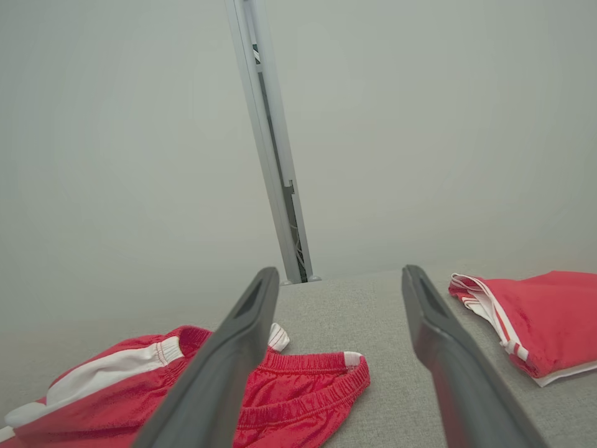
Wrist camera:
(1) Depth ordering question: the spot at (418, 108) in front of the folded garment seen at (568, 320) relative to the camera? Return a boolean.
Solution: False
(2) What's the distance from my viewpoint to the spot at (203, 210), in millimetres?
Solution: Around 777 millimetres.
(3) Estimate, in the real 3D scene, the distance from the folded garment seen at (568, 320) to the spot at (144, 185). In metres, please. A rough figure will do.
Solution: Straight line: 0.82 metres.
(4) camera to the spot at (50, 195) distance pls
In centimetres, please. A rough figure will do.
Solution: Looks like 81 centimetres.
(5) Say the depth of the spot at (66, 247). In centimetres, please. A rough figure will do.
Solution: 85 centimetres or so.
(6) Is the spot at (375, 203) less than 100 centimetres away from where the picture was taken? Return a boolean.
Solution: True
